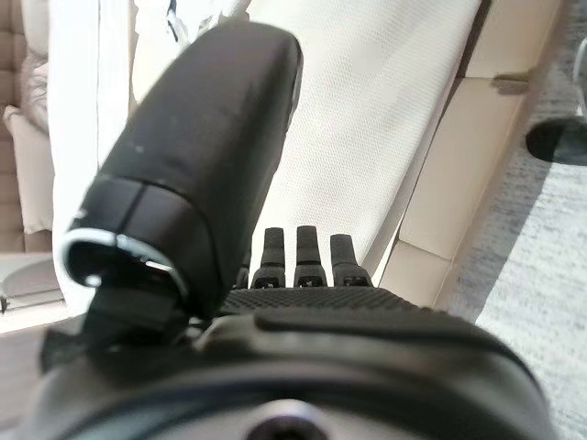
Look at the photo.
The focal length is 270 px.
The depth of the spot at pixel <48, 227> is 74.8 inches.
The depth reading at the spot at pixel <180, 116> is 2.4 inches.
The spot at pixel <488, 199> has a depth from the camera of 17.0 inches.
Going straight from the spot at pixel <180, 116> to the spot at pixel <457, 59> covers 16.0 inches.
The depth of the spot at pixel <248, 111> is 2.5 inches.
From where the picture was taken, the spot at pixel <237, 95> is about 2.5 inches away.
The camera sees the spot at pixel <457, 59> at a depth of 13.2 inches.
